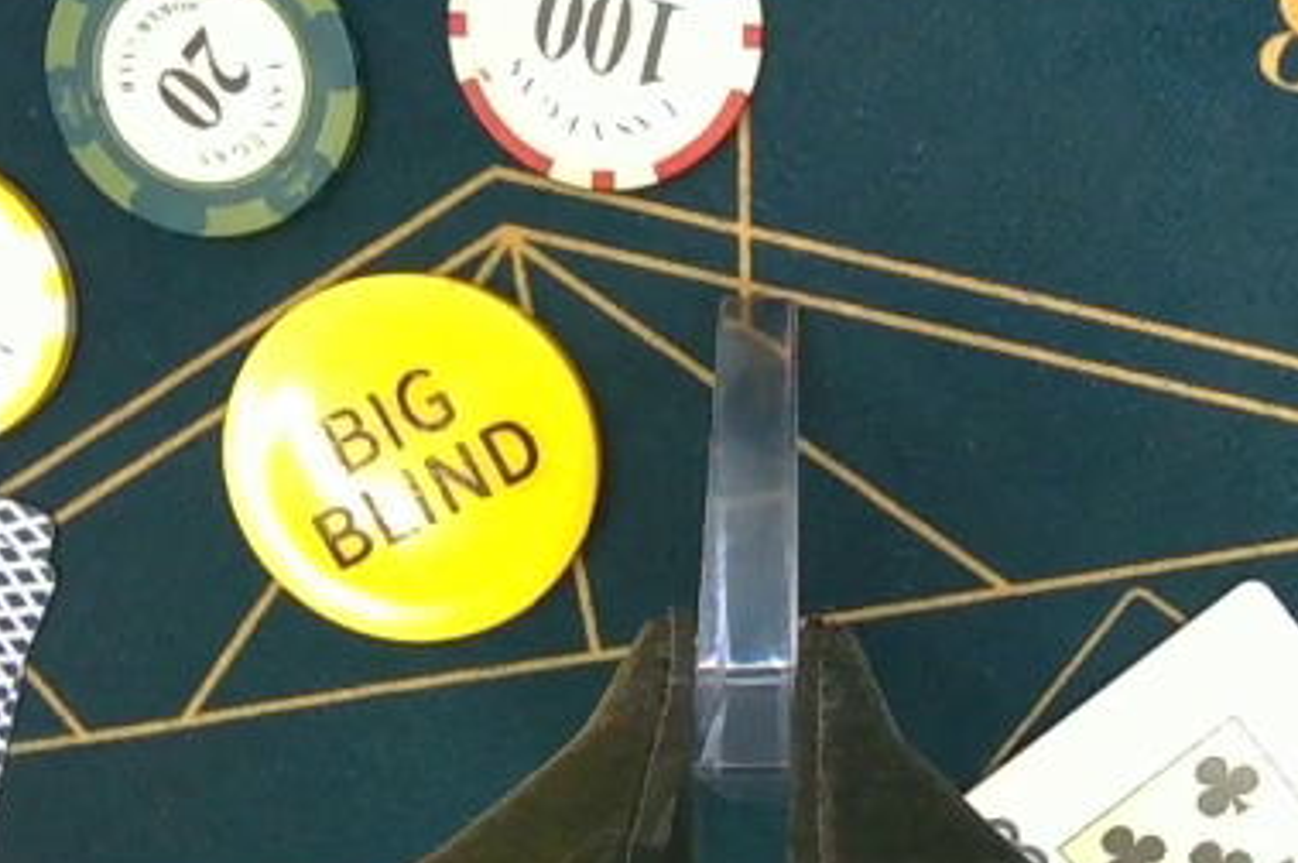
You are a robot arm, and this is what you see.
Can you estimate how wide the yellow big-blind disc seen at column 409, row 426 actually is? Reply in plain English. I'd put it at 5.0 centimeters.
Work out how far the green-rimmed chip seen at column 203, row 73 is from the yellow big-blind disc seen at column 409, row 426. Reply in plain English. They're about 5.2 centimeters apart.
